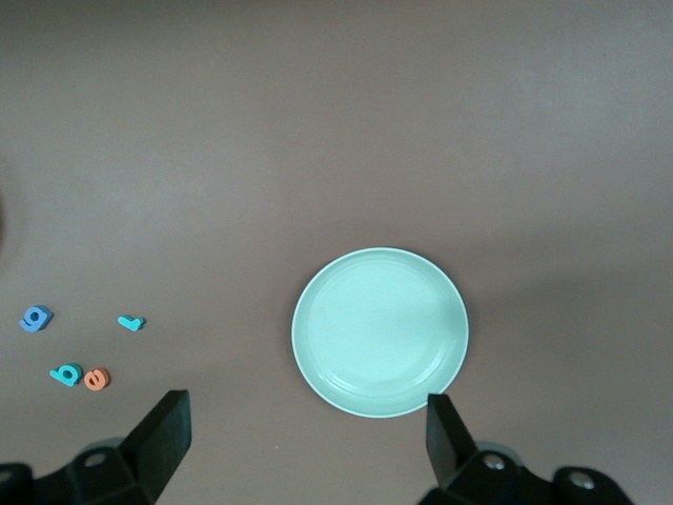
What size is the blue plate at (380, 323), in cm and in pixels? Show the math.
Real size ≈ 19.8 cm
Opposite edges: (292, 332), (468, 332)
Apparent size = 468 − 292 = 176 px
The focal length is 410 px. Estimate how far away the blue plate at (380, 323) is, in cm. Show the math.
Distance from the camera = focal length × real size ÷ apparent size = 410 × 19.8 ÷ 176 = 46.1 cm
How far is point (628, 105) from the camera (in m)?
0.440
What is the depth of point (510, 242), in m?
0.462
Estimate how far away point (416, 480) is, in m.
0.504
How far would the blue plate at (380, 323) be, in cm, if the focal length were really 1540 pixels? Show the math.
Distance from the camera = focal length × real size ÷ apparent size = 1540 × 19.8 ÷ 176 = 173.2 cm
